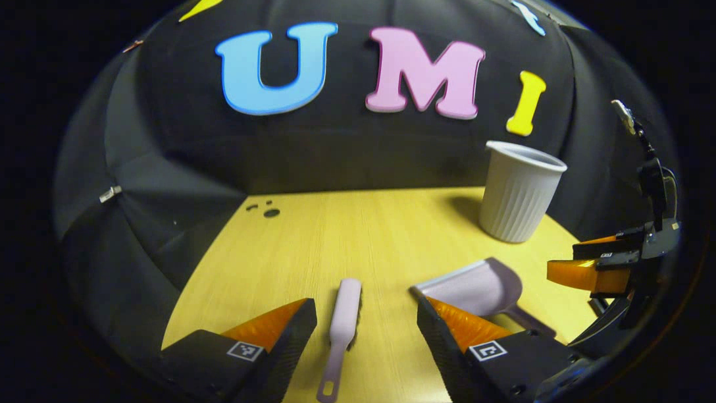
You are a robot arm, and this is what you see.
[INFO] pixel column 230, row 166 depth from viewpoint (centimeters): 38
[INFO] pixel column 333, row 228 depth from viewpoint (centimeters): 34
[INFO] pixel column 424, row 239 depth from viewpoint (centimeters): 31
